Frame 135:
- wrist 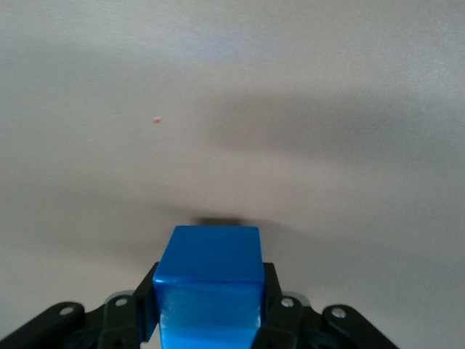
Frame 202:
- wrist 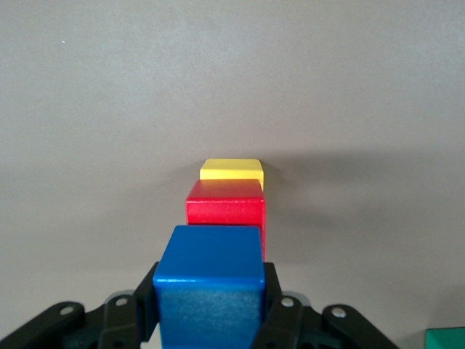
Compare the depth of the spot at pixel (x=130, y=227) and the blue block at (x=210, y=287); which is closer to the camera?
the blue block at (x=210, y=287)
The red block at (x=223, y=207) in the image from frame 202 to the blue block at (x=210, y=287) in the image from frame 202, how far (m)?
about 0.060 m
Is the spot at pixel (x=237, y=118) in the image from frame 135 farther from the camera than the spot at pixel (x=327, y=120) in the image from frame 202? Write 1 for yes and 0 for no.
0
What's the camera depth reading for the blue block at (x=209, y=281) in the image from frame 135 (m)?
about 0.125 m
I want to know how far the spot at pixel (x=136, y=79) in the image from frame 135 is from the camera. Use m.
about 0.160 m
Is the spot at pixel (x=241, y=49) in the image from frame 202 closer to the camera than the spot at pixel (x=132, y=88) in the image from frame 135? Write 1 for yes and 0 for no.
0
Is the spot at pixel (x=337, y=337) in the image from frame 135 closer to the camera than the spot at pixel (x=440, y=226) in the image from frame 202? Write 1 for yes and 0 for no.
1
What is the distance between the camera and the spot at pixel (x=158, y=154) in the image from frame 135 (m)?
about 0.175 m
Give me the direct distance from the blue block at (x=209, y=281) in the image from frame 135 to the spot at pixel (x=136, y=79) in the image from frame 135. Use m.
about 0.117 m
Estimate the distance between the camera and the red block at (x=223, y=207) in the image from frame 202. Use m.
about 0.171 m
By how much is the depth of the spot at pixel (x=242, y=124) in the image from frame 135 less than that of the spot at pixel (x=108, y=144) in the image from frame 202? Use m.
0.099 m
